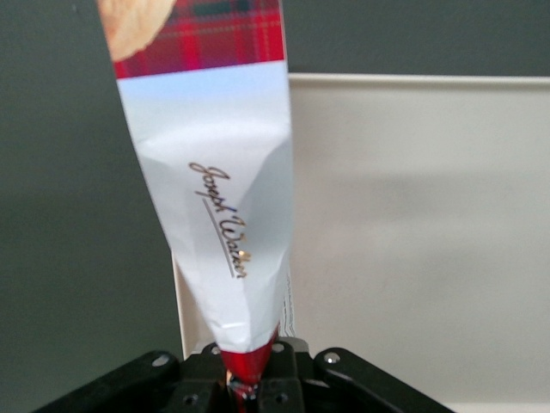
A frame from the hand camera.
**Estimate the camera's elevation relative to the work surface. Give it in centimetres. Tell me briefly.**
It's 21.6 cm up.

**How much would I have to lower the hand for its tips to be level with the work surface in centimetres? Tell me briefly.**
I'd estimate 8.0 cm.

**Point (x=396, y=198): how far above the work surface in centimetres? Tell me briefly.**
Its height is 0.0 cm.

